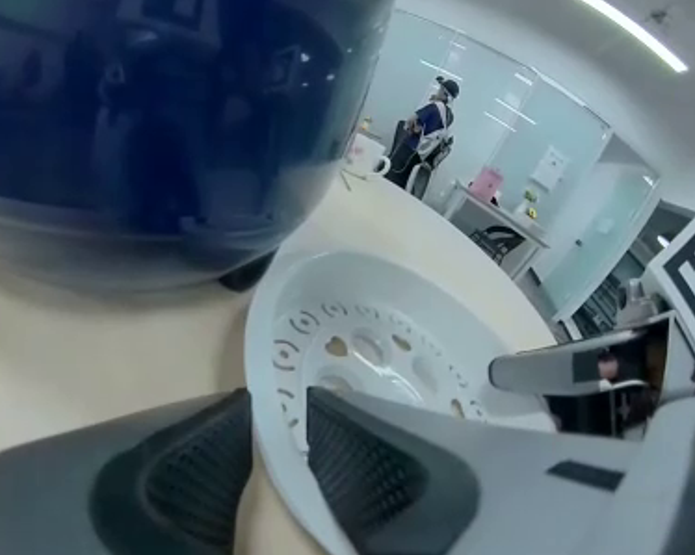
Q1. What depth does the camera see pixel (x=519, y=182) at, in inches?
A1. Approximately 125.4 in

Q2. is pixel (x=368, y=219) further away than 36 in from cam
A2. No

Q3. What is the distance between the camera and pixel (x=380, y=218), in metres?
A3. Approximately 0.477 m

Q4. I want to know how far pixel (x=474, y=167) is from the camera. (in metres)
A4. Approximately 3.288 m

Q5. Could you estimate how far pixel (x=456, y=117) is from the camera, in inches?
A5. Approximately 122.8 in

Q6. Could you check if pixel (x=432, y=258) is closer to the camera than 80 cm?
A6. Yes

